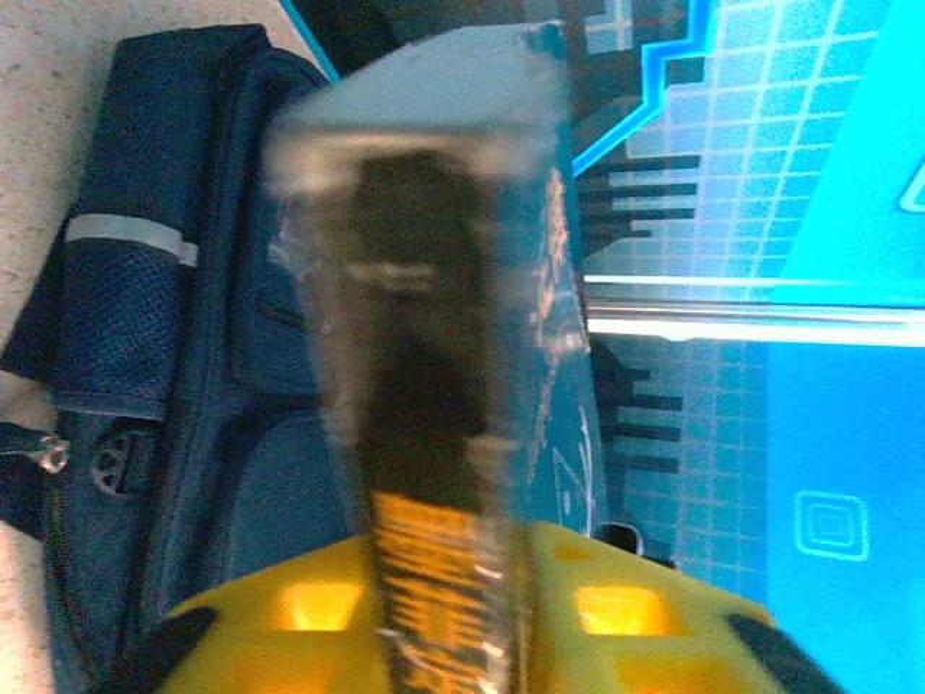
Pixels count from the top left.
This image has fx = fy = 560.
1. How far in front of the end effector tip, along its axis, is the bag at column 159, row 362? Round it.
15 cm
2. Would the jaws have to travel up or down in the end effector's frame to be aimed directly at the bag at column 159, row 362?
Down
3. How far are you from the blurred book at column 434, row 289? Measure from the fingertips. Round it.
6 cm
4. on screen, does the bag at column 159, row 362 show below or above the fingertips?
Above
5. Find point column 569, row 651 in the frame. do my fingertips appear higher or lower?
Higher
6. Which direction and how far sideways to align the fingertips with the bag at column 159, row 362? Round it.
Left 14 cm
